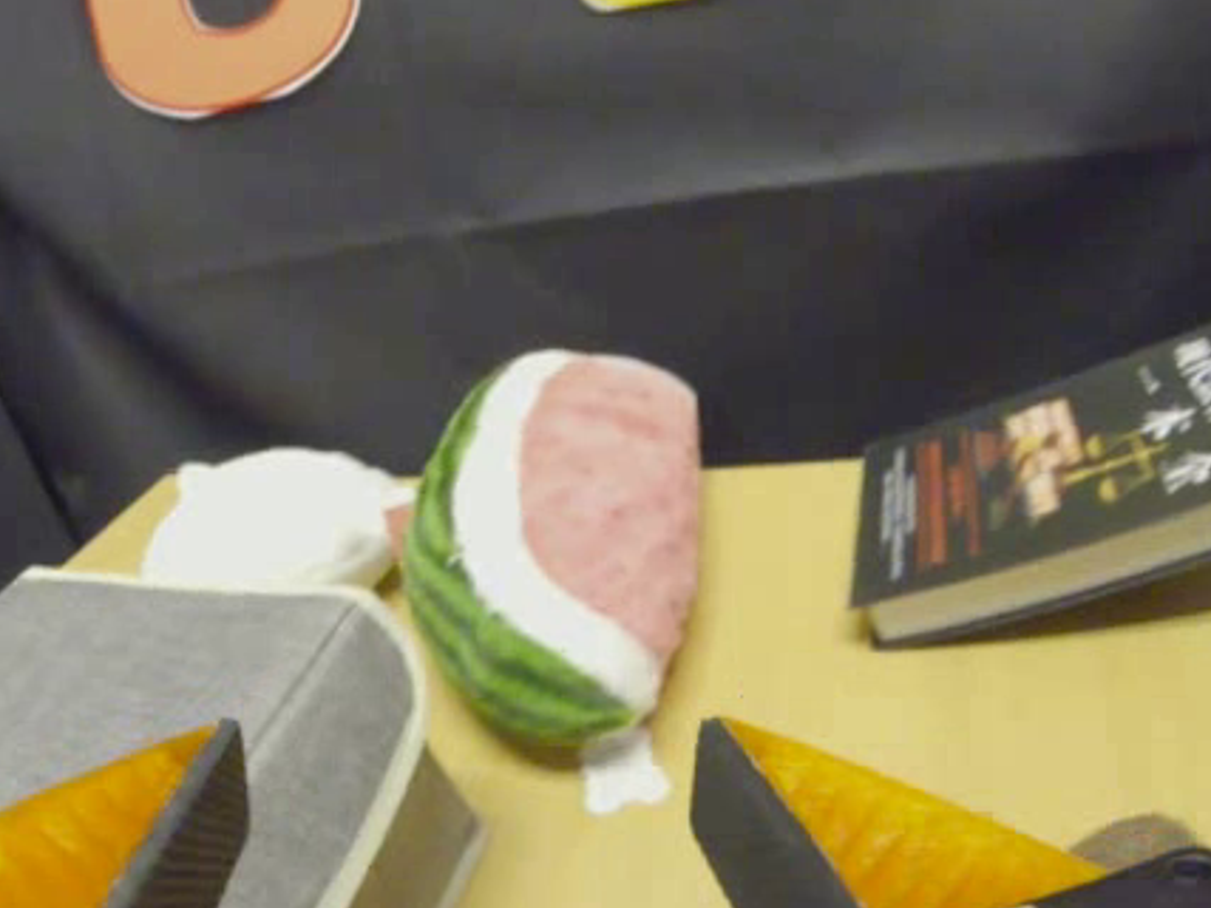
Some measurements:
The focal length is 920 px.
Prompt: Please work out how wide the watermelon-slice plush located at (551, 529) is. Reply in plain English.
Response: I'd put it at 14.5 cm.

